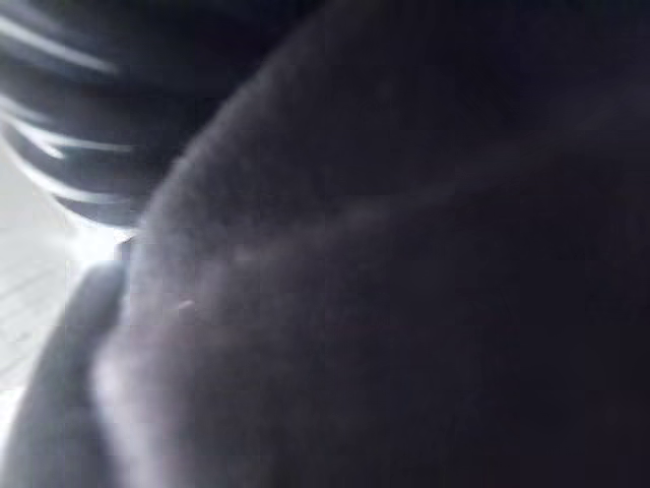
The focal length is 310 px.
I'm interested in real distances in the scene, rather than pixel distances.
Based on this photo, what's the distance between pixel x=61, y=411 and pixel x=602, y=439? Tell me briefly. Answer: Roughly 0.075 m in a straight line.
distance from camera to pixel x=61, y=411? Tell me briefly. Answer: Approximately 0.050 m.
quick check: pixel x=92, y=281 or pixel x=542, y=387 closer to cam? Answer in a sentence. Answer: Pixel x=542, y=387 is closer.
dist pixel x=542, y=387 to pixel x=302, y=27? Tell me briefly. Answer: Looks like 0.062 m.
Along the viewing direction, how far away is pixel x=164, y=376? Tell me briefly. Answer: About 0.050 m from the camera.
